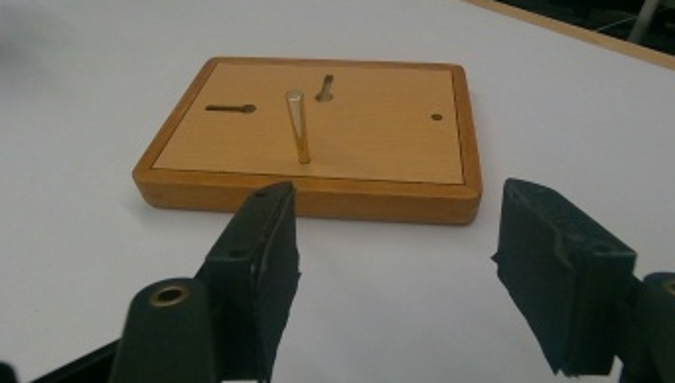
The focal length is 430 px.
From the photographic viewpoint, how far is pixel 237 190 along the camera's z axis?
0.689ft

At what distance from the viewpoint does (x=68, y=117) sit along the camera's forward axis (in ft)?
0.95

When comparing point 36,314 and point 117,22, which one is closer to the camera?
point 36,314

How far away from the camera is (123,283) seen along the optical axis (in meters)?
0.20

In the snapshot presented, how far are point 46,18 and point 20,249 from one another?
0.28 m

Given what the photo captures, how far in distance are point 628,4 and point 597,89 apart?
5.901 ft

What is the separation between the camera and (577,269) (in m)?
0.07

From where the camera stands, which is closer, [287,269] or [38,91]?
[287,269]

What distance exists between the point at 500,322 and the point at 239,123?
16.7 cm

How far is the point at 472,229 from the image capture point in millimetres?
212

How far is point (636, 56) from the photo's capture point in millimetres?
323

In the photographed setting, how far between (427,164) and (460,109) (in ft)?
0.17

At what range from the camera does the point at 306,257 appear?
0.20 meters

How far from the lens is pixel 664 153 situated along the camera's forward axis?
9.62 inches

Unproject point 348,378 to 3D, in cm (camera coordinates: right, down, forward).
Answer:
(0.4, 7.2, 16.6)

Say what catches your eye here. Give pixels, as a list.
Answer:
- board (310, 139)

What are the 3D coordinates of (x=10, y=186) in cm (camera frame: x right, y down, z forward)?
(-18.0, -0.3, 24.6)

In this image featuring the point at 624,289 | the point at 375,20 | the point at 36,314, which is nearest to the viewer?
the point at 624,289
